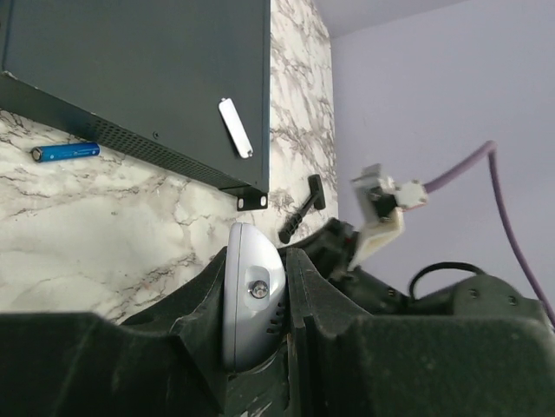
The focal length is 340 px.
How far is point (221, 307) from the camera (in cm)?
9.9
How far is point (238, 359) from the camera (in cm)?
9.6
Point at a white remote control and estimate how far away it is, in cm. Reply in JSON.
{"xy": [251, 296], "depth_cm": 9.8}
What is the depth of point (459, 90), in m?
0.815
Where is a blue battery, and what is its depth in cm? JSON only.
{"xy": [65, 153], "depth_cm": 22.3}
